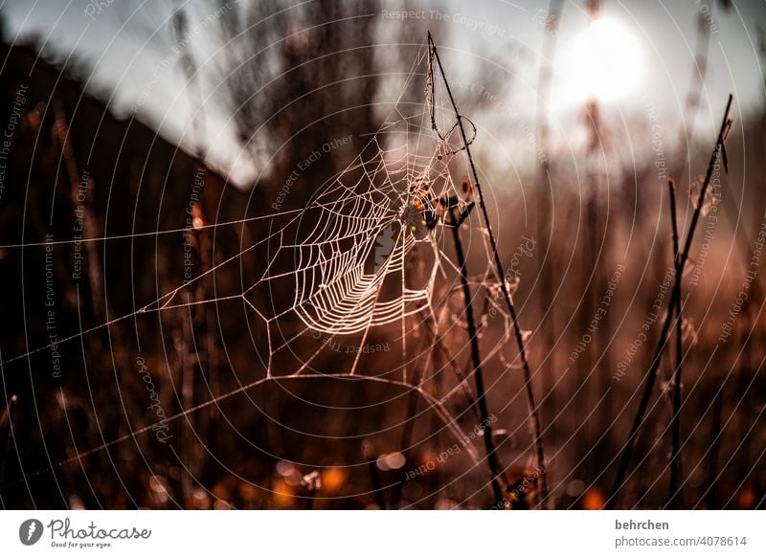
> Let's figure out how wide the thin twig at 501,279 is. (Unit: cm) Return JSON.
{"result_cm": 0.3}
